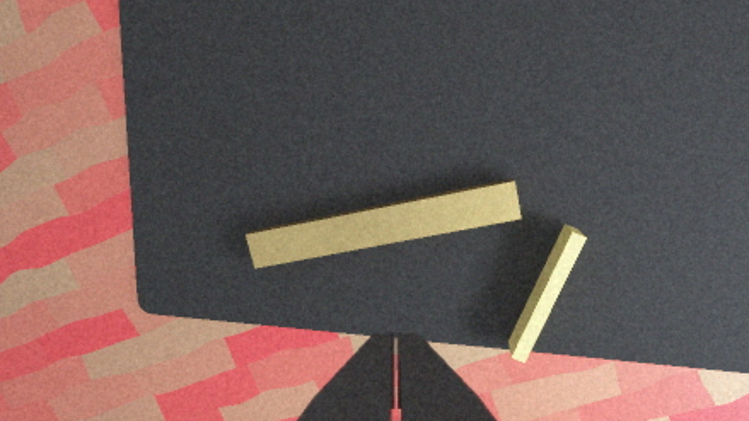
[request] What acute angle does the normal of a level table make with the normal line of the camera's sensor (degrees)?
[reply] Around 14 deg.
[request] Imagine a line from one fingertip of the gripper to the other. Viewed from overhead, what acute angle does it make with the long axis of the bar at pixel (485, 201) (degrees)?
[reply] Around 12 deg.
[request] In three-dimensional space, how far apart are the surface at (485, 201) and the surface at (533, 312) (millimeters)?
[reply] Around 71 millimeters.
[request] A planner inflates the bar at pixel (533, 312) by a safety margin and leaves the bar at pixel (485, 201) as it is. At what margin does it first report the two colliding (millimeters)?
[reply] Around 27 millimeters.
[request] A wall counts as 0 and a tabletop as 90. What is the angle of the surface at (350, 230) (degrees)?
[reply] Around 90 deg.
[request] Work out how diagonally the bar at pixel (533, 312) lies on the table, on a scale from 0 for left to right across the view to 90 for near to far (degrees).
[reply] Around 69 deg.
